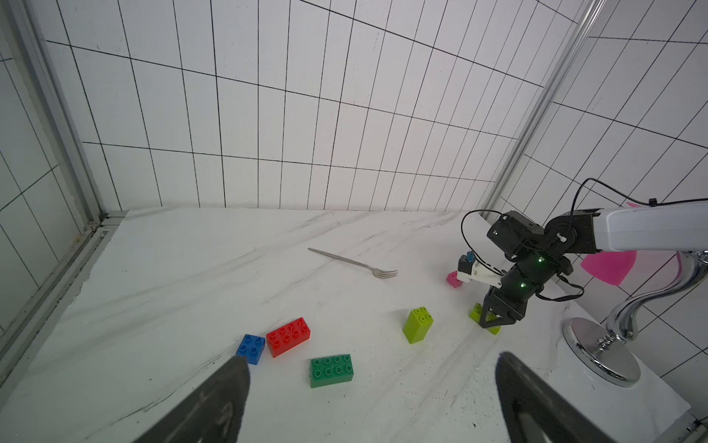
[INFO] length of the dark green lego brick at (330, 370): 6.3 centimetres
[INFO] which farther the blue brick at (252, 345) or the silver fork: The silver fork
